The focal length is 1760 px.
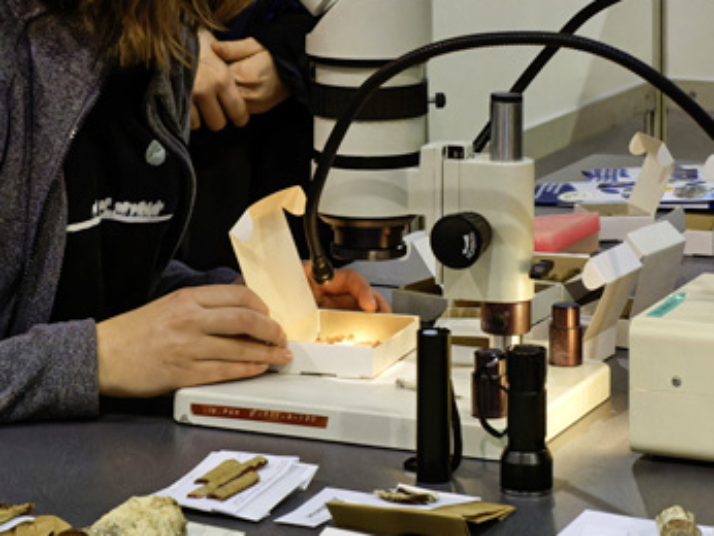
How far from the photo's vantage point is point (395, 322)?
166 centimetres

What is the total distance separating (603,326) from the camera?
1.69 metres

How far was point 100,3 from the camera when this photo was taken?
1584mm

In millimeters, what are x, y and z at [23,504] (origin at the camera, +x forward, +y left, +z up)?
(1332, 251, -178)

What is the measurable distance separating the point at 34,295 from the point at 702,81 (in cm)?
267

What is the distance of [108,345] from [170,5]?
31 centimetres

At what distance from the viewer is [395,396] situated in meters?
1.52

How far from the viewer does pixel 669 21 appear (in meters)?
4.05

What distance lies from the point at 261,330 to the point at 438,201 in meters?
0.22

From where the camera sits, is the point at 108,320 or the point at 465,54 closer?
the point at 108,320

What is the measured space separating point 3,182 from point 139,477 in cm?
31

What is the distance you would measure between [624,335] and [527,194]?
0.37 metres

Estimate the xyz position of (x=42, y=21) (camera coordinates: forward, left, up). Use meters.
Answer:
(1.58, 0.28, 0.22)

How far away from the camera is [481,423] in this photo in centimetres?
144

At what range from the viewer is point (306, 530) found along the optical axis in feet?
4.25

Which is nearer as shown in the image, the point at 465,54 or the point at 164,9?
the point at 164,9

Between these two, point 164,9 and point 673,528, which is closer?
point 673,528

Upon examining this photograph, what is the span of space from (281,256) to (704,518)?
50 centimetres

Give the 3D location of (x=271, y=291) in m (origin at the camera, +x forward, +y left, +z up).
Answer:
(1.63, 0.08, -0.02)

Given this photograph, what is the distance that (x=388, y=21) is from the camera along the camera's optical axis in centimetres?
135

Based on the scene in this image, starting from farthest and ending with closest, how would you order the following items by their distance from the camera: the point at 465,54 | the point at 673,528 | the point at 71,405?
the point at 465,54
the point at 71,405
the point at 673,528

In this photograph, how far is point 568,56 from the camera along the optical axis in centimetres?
367

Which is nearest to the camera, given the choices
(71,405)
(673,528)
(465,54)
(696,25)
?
(673,528)
